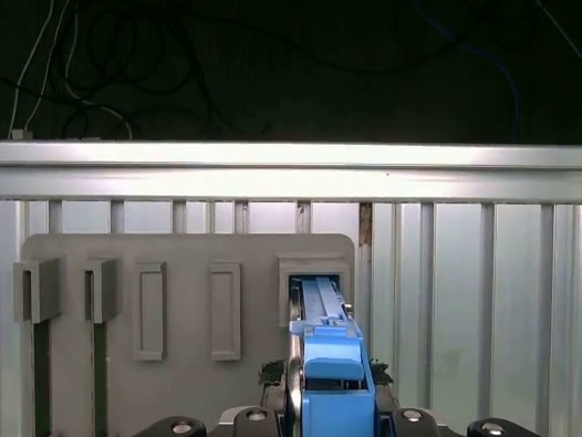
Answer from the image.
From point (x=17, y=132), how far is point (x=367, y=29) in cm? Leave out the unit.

89.5

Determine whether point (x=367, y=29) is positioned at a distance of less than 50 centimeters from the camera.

no

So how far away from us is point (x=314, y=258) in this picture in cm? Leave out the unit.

26.5

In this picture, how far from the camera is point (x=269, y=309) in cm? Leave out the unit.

27.4

